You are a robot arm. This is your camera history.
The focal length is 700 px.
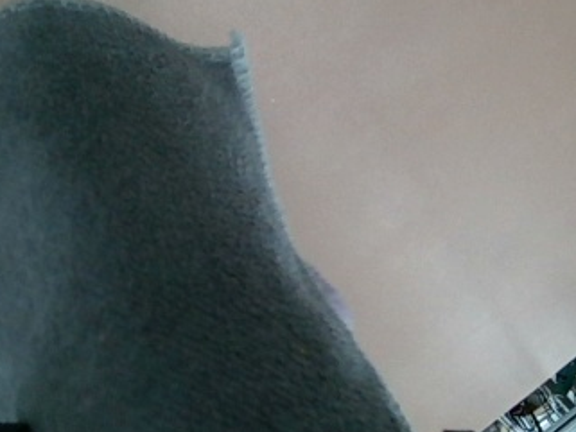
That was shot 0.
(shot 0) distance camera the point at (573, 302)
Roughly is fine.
I'd estimate 113 centimetres.
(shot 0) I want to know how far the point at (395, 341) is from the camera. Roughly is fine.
The camera is 89 centimetres from the point at (395, 341).
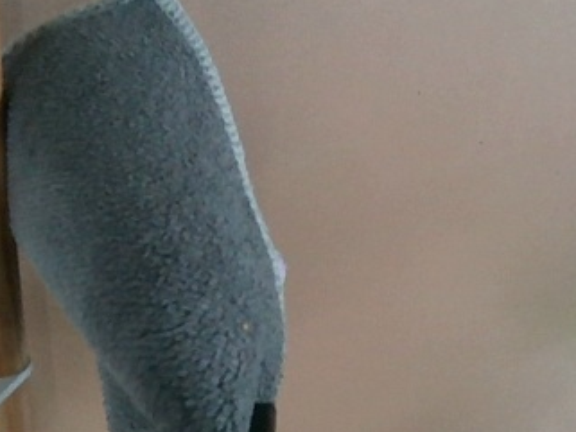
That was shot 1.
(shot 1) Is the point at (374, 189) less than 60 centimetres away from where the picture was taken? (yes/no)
yes
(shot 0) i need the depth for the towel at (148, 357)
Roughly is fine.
Somewhere near 15 centimetres.
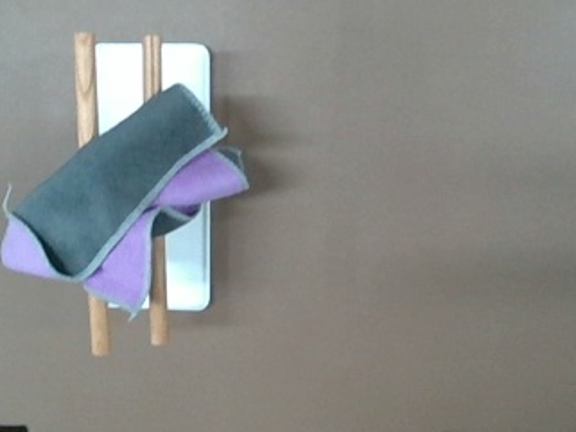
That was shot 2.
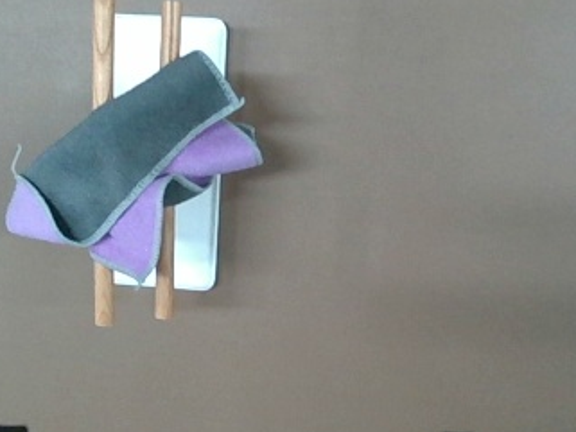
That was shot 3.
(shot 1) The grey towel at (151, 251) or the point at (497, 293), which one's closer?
Should be the grey towel at (151, 251).
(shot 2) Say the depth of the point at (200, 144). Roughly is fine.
It's 52 centimetres away.
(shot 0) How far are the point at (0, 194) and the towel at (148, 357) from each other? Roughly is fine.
It's about 6 centimetres.
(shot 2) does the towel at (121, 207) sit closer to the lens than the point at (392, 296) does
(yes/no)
yes
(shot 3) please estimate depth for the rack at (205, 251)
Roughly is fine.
Depth: 62 centimetres.
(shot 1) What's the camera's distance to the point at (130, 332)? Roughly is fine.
About 15 centimetres from the camera.
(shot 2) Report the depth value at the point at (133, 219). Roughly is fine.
About 49 centimetres.
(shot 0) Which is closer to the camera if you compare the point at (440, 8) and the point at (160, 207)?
That would be the point at (160, 207).
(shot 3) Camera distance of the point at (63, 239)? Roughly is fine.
The camera is 48 centimetres from the point at (63, 239).
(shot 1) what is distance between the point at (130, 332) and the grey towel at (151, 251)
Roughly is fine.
roughly 2 centimetres
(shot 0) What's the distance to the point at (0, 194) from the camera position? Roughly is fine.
Somewhere near 17 centimetres.
